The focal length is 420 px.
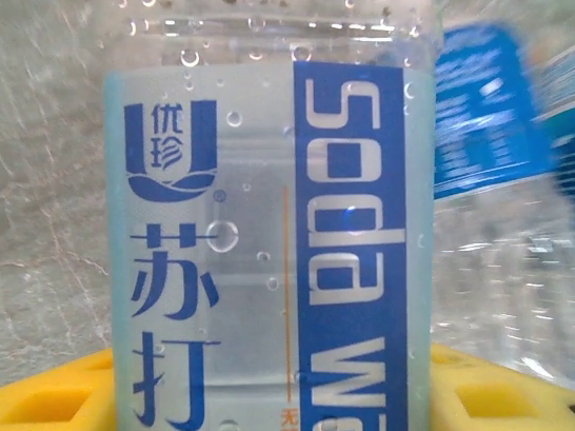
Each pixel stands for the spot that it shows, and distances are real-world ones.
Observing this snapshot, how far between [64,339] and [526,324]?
0.19 metres

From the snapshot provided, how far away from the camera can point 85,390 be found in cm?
7.1

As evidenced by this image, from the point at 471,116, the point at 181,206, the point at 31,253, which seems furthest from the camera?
the point at 31,253

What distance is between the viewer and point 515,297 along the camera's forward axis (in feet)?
0.59

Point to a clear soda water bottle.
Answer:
(260, 217)

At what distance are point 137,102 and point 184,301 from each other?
0.089 feet

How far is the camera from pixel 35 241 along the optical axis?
153 millimetres

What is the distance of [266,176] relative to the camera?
53 millimetres

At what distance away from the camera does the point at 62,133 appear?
0.514ft

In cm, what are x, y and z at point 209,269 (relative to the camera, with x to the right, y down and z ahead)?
(-1.0, 0.7, 5.3)

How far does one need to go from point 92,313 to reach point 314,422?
126 millimetres

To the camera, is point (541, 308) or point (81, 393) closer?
point (81, 393)

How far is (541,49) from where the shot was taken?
19.1 cm

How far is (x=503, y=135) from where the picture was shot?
116mm

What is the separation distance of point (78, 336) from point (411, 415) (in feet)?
0.44

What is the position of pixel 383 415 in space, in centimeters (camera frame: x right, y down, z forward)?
(1.3, 2.7, 5.7)

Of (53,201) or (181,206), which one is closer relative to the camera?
(181,206)

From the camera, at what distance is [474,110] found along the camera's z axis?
0.382 feet
